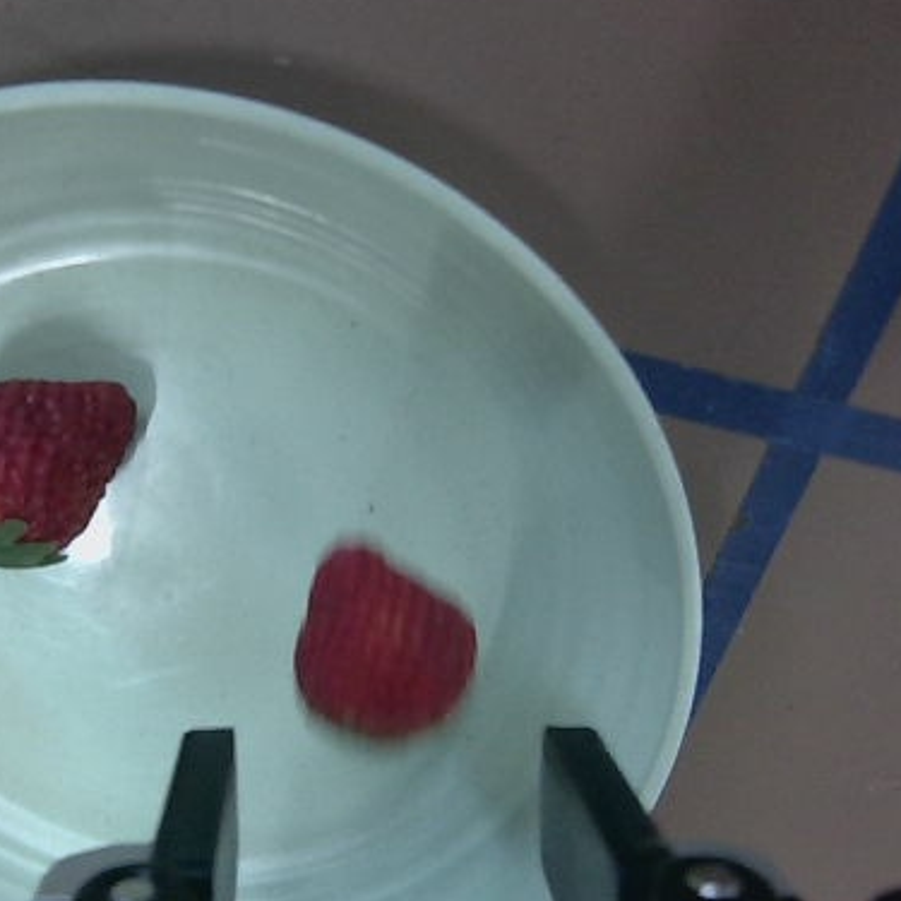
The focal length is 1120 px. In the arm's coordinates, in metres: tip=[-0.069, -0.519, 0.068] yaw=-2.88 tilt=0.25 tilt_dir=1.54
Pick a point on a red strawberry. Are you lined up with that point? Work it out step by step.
Red strawberry: pixel (385, 647)
Going straight down, the gripper lands at: (401, 583)
Error right in the picture ≈ -0.003 m
Error up in the picture ≈ -0.011 m
Picture right, in the arm's axes = (cos(yaw), sin(yaw)) = (cos(-2.88), sin(-2.88)) = (-0.966, -0.259)
Picture up, in the arm's axes = (-sin(yaw), cos(yaw)) = (0.259, -0.966)
Move = error right * picture right + error up * picture up = -0.003 * (-0.966, -0.259) + (-0.011) * (0.259, -0.966) = (0.000, 0.011) m
Goal = tip + move = (-0.069, -0.519) + (0.000, 0.011) = (-0.069, -0.508) m
Distance to move = sqrt(0.000^2 + 0.011^2) = 0.011 m
Lined up (within 0.02 m)? 0.011 < 0.02, so yes
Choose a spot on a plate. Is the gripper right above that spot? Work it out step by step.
Plate: pixel (349, 359)
Going straight down, the gripper lands at: (401, 583)
Error right in the picture ≈ -0.010 m
Error up in the picture ≈ 0.044 m
Picture right, in the arm's axes = (cos(yaw), sin(yaw)) = (cos(-2.88), sin(-2.88)) = (-0.966, -0.259)
Picture up, in the arm's axes = (-sin(yaw), cos(yaw)) = (0.259, -0.966)
Move = error right * picture right + error up * picture up = -0.010 * (-0.966, -0.259) + 0.044 * (0.259, -0.966) = (0.021, -0.040) m
Goal = tip + move = (-0.069, -0.519) + (0.021, -0.040) = (-0.048, -0.559) m
Distance to move = sqrt(0.021^2 + (-0.040)^2) = 0.045 m
Lined up (within 0.02 m)? 0.045 >= 0.02, so no
